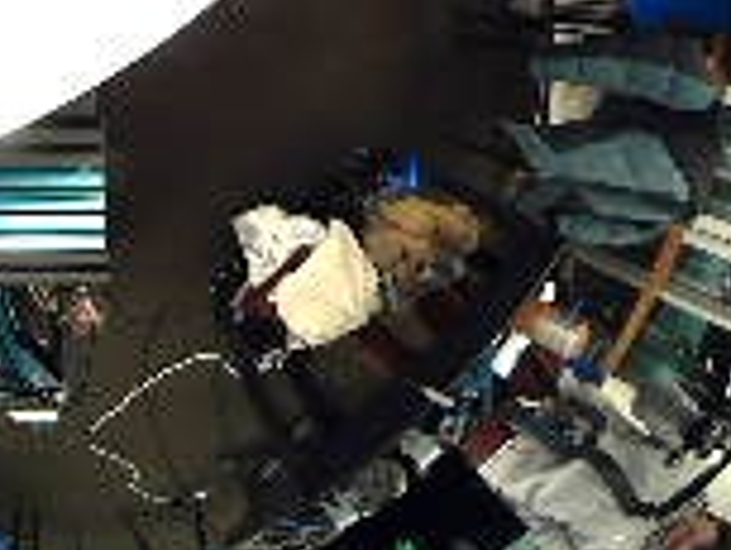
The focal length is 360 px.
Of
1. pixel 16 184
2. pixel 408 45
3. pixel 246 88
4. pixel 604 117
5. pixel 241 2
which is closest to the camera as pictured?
pixel 16 184

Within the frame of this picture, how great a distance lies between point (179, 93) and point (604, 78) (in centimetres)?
129.7

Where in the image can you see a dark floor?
[289, 93]

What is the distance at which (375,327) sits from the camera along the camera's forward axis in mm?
1575

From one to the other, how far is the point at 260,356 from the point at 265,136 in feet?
2.545

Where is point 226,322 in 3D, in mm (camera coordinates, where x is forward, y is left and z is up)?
(1233, 457, -187)

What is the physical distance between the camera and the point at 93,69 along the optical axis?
0.649ft

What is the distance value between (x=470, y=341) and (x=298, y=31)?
3.257 ft

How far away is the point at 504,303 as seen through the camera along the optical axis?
82.2 centimetres

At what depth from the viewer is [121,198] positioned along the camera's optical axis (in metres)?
0.924

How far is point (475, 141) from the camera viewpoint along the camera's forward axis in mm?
1778

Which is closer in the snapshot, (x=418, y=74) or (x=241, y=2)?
(x=241, y=2)

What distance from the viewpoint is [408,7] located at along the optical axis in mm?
1088

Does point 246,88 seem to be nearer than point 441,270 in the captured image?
Yes

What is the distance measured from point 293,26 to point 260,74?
19.2 cm

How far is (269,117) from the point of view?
104.0cm

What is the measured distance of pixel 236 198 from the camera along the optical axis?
3.769 ft

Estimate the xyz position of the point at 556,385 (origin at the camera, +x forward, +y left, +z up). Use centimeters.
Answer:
(112.6, -58.5, -39.4)
